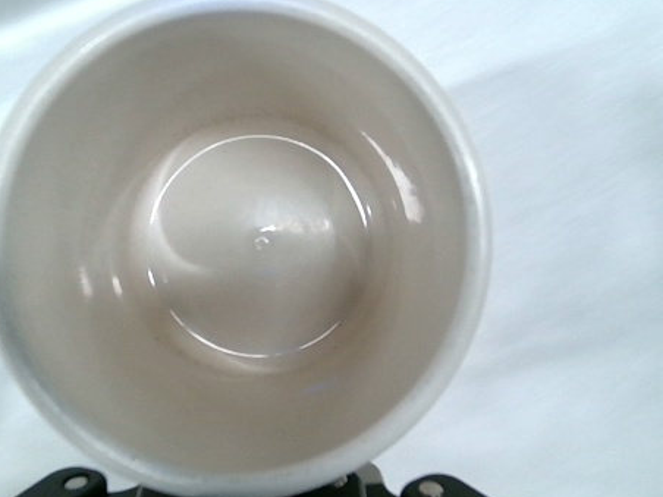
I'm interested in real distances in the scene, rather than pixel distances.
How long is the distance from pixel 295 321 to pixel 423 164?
0.063m

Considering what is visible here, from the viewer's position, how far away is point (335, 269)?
0.593 ft

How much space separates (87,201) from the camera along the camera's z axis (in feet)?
0.471

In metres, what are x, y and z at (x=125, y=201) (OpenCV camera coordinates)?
(-0.059, -0.014, 0.162)

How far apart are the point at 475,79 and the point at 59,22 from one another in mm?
188

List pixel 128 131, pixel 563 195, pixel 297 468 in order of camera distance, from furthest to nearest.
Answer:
pixel 563 195, pixel 128 131, pixel 297 468

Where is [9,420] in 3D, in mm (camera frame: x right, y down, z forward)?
(-152, 81, 268)

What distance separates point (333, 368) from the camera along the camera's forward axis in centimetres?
17.9

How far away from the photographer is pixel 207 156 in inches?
6.95

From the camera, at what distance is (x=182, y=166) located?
176 millimetres

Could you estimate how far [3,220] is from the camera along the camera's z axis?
0.368 ft

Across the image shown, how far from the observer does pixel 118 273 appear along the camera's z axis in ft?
0.523

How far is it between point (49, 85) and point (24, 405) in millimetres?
201

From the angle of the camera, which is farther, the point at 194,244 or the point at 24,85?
the point at 24,85

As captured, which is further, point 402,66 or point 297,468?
point 402,66

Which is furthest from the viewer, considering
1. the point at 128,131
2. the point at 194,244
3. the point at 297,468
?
the point at 194,244

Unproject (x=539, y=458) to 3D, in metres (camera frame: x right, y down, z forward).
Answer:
(0.092, 0.092, 0.253)

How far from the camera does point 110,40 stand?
125 millimetres

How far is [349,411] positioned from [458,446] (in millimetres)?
127

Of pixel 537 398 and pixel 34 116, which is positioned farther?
pixel 537 398

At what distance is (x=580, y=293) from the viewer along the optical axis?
0.808ft

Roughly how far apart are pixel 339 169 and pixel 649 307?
0.518 ft

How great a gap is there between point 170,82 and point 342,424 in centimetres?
9.7
